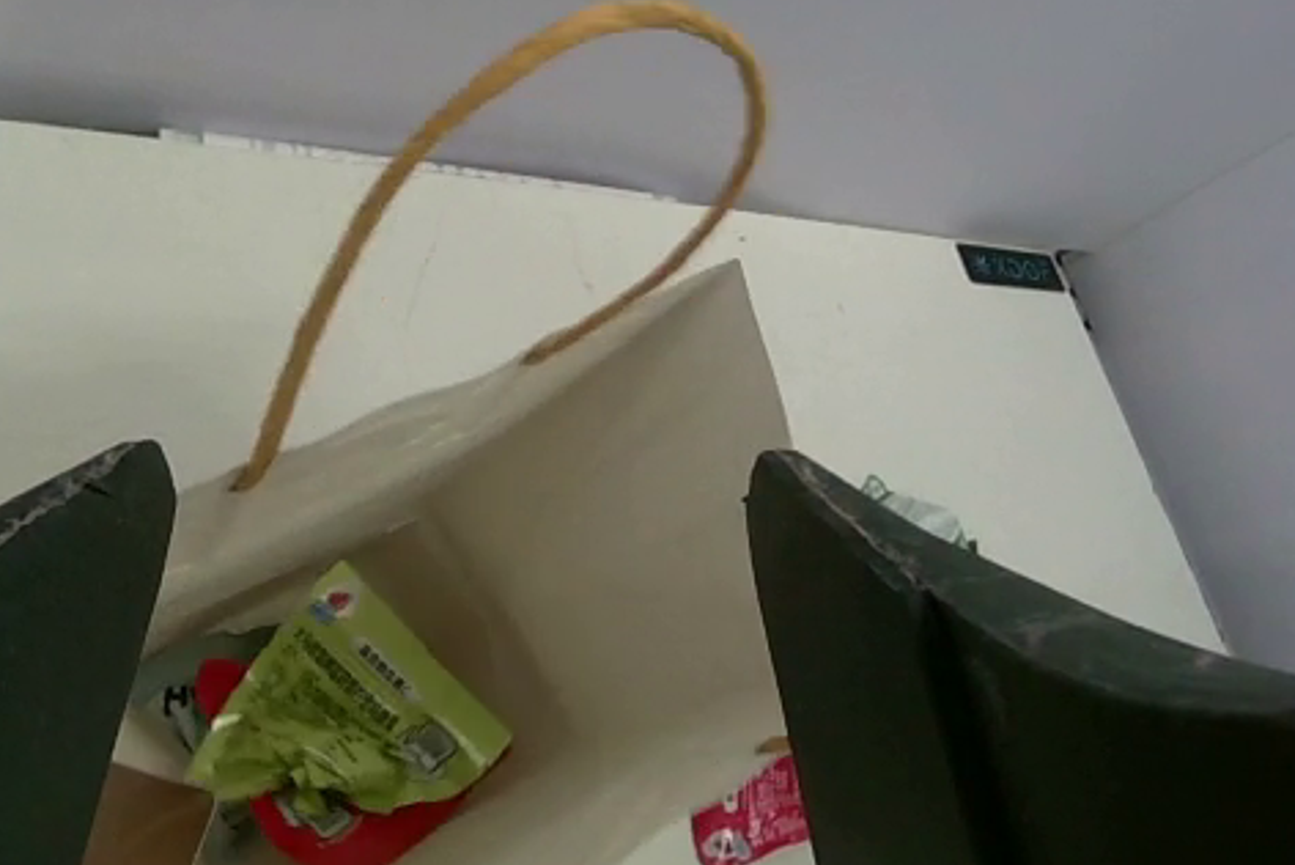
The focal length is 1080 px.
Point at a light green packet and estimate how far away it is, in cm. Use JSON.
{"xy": [344, 709], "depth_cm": 41.6}
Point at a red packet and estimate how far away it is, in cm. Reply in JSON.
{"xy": [753, 822], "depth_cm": 49.8}
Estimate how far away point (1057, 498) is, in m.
0.71
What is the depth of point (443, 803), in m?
0.42
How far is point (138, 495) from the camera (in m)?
0.14
